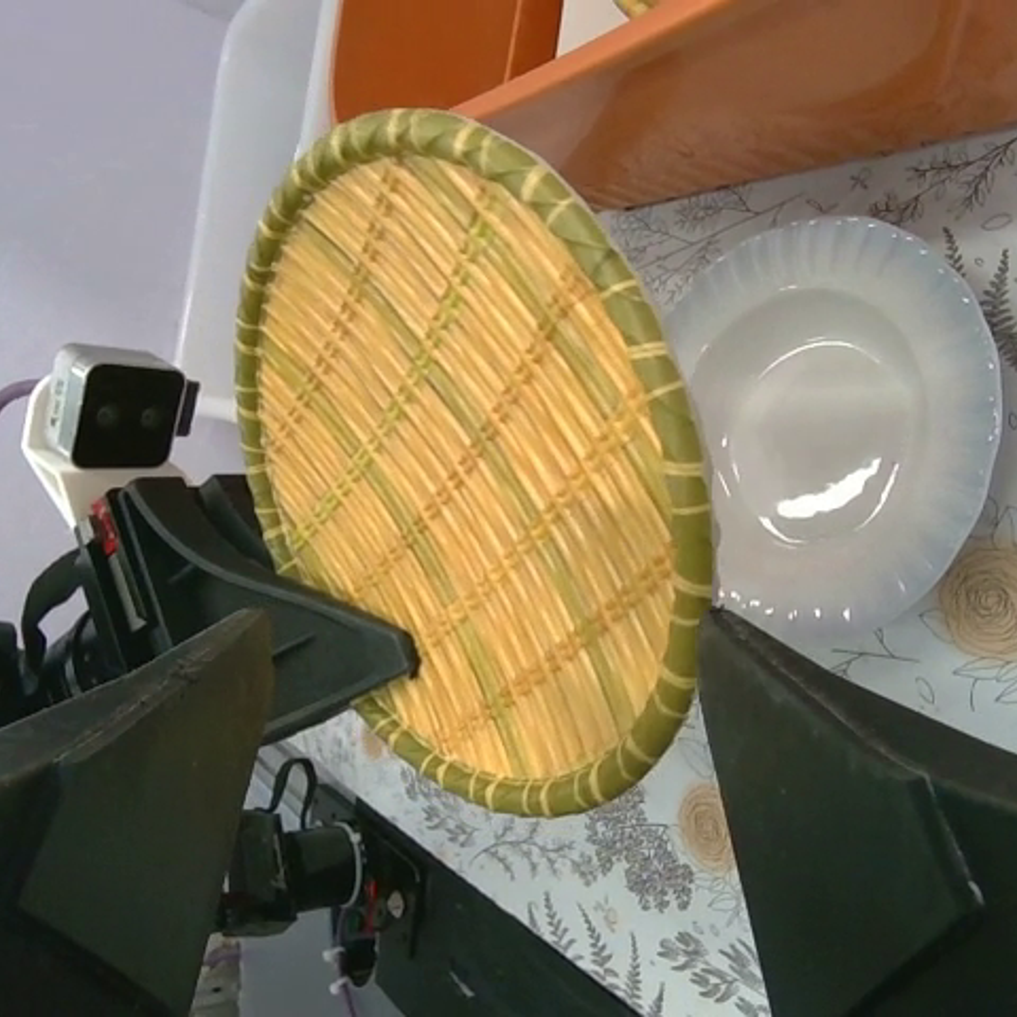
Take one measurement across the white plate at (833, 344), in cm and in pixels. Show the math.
True size ≈ 16.7 cm
Edge pixels: (811, 220), (881, 623)
Apparent size = √((881 - 811)² + (623 - 220)²) = 409 px
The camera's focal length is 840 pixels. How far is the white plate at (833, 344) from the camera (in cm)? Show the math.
Distance from the camera = focal length · true size / apparent size = 840 · 16.7 / 409 = 34.3 cm
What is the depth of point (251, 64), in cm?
82.7
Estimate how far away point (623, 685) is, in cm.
18.3
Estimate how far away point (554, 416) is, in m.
0.182
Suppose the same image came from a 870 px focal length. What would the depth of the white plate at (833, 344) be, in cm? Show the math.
Distance from the camera = focal length · true size / apparent size = 870 · 16.7 / 409 = 35.5 cm
